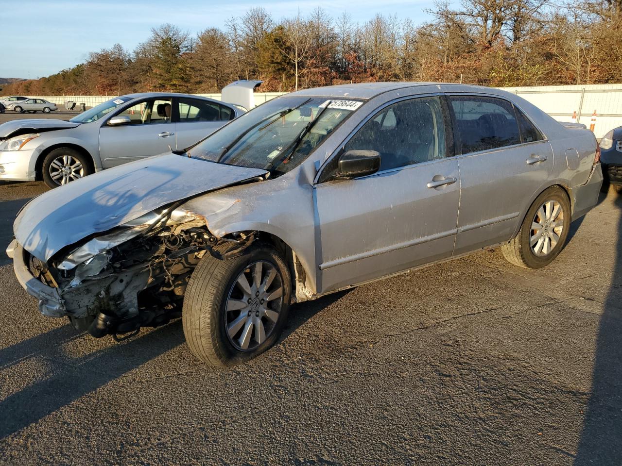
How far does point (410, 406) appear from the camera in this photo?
2.90 metres

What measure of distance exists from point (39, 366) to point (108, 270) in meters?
0.83

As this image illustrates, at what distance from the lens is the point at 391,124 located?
12.8 ft

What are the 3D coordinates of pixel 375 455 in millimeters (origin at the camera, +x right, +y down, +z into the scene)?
(314, 1079, 2506)

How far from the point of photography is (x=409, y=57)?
3672 centimetres

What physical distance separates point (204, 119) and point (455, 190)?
19.6ft

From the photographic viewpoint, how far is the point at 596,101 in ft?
51.9

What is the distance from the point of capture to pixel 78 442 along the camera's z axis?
2574 mm

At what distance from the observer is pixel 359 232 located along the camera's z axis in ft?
11.8

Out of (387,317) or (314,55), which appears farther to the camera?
(314,55)

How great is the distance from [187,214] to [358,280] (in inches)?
52.1

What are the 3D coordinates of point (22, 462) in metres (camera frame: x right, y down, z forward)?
(-1.36, 1.08, 2.43)

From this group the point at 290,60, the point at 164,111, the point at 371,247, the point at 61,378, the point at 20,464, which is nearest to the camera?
the point at 20,464

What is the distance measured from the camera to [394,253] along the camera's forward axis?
151 inches

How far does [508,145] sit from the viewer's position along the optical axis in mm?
4551

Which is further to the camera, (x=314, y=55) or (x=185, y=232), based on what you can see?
(x=314, y=55)

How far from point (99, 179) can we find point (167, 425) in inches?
80.7

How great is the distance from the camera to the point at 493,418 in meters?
2.81

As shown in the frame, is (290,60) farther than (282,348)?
Yes

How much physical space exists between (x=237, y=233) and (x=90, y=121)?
6.47 metres

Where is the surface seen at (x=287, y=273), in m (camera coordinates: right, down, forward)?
(-0.15, 0.27, 3.46)

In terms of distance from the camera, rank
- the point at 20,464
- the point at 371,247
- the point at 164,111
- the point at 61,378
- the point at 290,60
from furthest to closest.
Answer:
the point at 290,60 > the point at 164,111 > the point at 371,247 > the point at 61,378 > the point at 20,464

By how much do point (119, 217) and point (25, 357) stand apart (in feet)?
3.78
